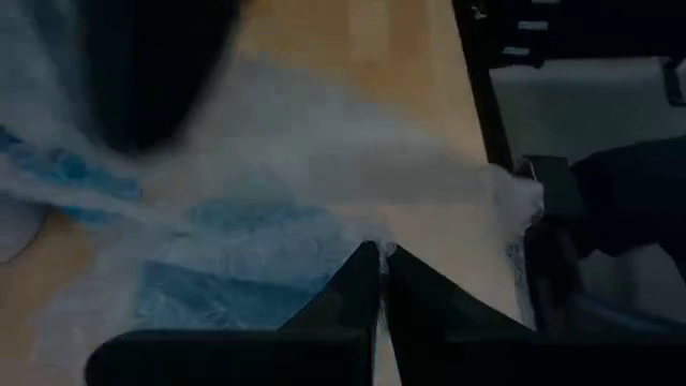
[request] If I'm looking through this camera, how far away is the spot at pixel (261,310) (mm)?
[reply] Depth: 222 mm.
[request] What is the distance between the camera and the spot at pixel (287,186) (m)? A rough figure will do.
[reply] 0.27 m.
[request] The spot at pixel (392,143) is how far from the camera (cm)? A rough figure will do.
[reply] 29 cm or so.
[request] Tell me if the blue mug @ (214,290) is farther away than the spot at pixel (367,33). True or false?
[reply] false
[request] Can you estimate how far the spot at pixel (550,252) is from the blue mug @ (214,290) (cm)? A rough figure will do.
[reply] 21 cm or so.
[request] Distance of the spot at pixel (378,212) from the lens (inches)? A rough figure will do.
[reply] Somewhere near 10 in.
